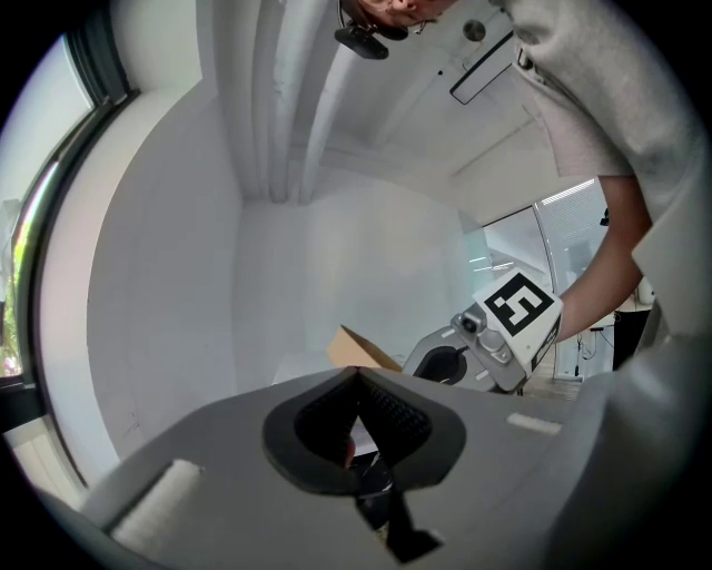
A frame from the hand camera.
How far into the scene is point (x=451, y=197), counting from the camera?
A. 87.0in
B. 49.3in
A.
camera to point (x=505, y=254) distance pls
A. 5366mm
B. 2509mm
B.
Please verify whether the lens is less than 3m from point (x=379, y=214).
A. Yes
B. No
A.
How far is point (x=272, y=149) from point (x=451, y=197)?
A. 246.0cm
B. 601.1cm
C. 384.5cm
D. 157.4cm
A.
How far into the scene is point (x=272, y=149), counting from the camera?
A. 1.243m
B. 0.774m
B.
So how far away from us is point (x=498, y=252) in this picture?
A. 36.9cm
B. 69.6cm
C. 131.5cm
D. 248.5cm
D.
